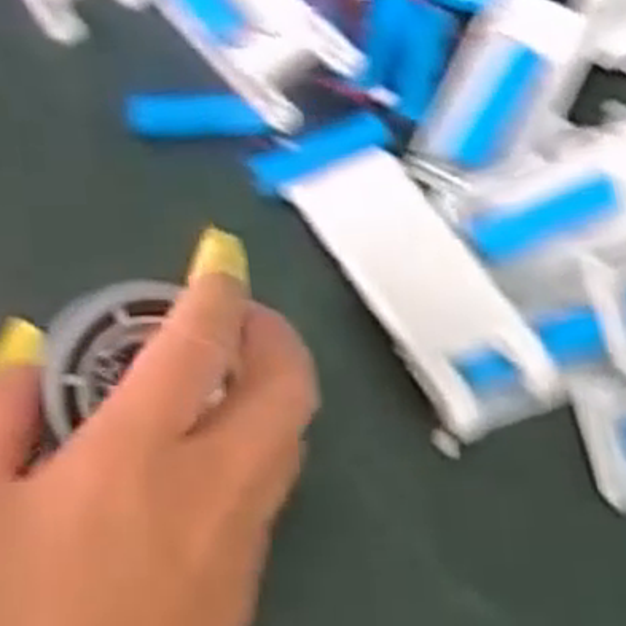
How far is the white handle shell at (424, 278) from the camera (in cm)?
39.6
